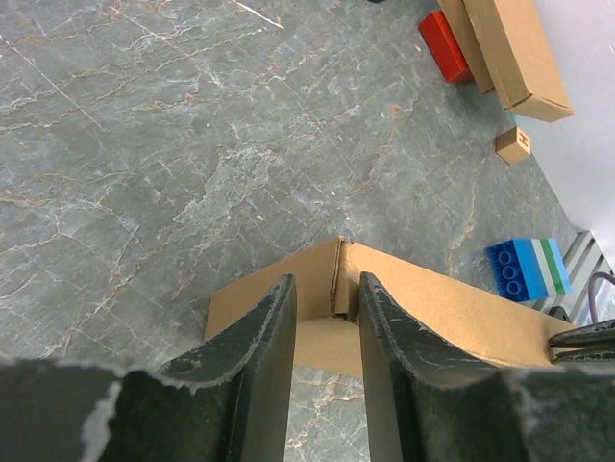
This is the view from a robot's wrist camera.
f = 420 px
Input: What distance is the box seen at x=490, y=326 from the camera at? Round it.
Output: 0.19 meters.
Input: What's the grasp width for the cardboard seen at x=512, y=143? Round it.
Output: 0.04 meters.
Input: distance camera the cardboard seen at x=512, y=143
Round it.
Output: 0.52 meters.
